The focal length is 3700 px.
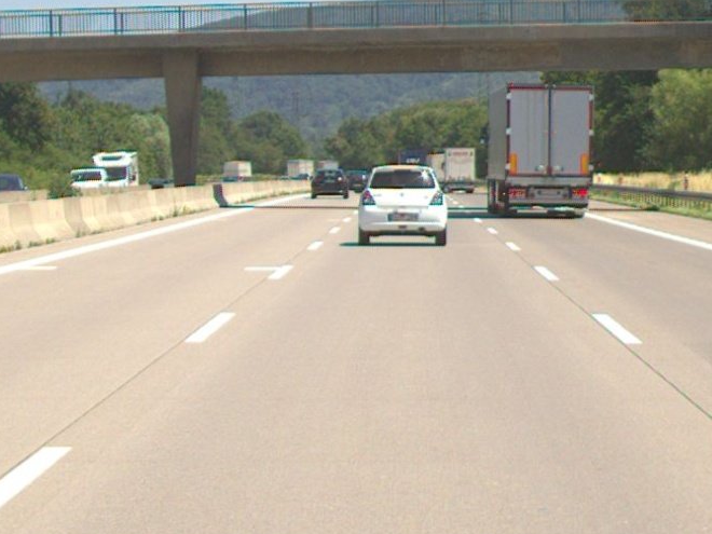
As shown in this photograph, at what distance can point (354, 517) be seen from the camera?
1581cm

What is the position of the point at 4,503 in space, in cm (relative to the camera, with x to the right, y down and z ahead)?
(-153, 103, 1624)

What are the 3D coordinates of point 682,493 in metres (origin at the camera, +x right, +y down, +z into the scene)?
(1.49, 1.03, 16.82)

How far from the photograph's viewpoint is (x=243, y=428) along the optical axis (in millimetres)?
20660

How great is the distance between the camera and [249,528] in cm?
1529

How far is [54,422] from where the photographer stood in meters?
21.4

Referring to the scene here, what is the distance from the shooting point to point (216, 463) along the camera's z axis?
18.7 metres

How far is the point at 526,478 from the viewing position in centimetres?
1771

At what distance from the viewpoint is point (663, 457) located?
1904cm

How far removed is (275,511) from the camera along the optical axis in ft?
52.3

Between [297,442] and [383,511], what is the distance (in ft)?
12.4

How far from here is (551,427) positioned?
2082cm

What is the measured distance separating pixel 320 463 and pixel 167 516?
2.88 m

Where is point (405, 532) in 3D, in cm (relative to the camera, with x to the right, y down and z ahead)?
(20, 108, 1516)
